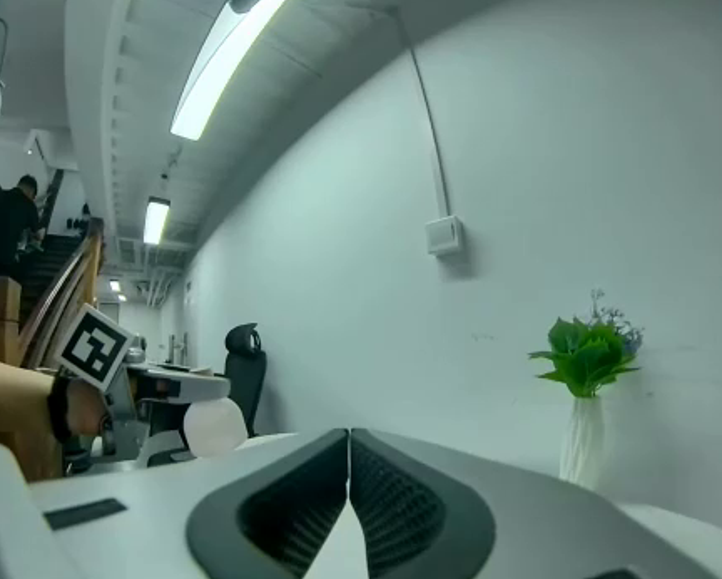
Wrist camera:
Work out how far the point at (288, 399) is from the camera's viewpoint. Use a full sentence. The point at (288, 399) is at a depth of 115.4 cm.
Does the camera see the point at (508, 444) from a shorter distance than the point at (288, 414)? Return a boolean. True
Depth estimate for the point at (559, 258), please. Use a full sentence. Along the camera's viewing axis, the point at (559, 258) is 47.4 cm out.
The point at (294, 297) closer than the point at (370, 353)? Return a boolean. False
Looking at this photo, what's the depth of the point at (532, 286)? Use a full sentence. The distance from the camera to the point at (532, 286) is 51.0 cm.
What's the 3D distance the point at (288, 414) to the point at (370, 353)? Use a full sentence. The direct distance between the point at (288, 414) and the point at (370, 353) works out to 64.7 cm.
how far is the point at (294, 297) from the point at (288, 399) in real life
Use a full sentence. Measured in 3D, the distance from the point at (288, 399) to the point at (294, 297) is 51.0 cm.
